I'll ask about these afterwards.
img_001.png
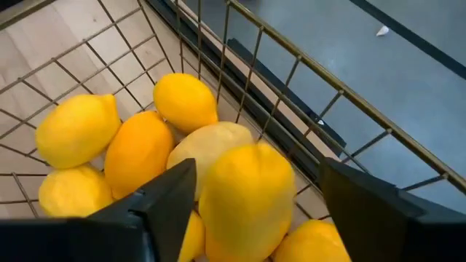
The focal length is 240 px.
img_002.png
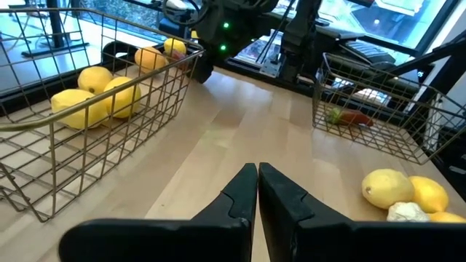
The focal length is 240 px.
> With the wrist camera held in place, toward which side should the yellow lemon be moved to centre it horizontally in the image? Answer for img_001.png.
Right
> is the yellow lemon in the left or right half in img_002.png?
Right
